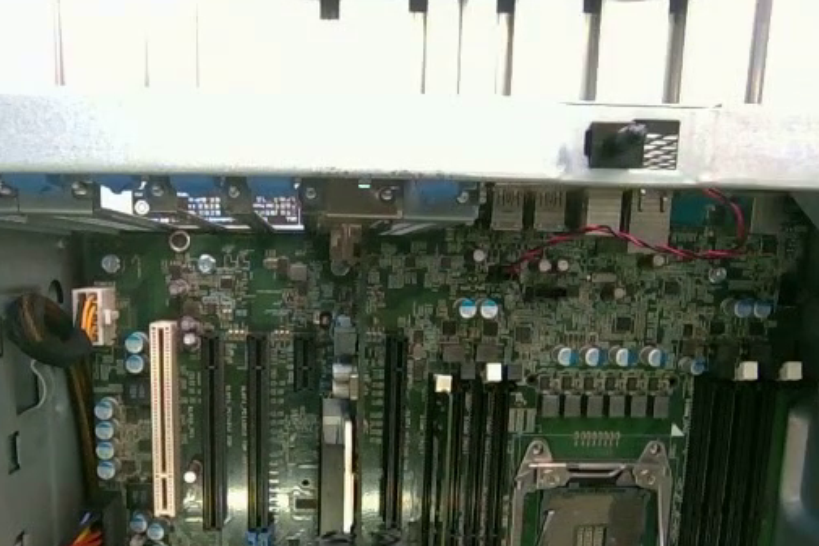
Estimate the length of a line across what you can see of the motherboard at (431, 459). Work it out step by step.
True size ≈ 30.0 cm
Endpoints: (126, 495), (770, 420)
Size in the image = sqrt((770 - 126)^2 + (495 - 420)^2) = 648 px
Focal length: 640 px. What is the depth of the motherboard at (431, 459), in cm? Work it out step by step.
Depth = focal length * true size / size in the image = 640 * 30.0 / 648 = 29.6 cm
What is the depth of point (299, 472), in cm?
29.4
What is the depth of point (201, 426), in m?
0.29
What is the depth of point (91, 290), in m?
0.26
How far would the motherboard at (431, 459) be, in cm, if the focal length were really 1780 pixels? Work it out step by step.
Depth = focal length * true size / size in the image = 1780 * 30.0 / 648 = 82.4 cm
